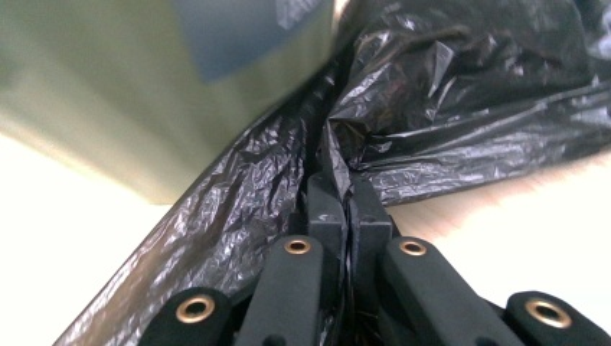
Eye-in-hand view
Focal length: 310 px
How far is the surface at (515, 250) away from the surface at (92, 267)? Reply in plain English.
From the surface at (515, 250) to the surface at (92, 267) it is 7.2 in.

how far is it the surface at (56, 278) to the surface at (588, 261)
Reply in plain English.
Straight-line distance, the surface at (56, 278) to the surface at (588, 261): 8.9 in.

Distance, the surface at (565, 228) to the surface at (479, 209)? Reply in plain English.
Going straight from the surface at (565, 228) to the surface at (479, 209) covers 1.6 in.

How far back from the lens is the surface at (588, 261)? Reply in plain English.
From the lens, the surface at (588, 261) is about 4.9 in away.

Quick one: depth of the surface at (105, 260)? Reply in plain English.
The camera depth at the surface at (105, 260) is 5.7 in.

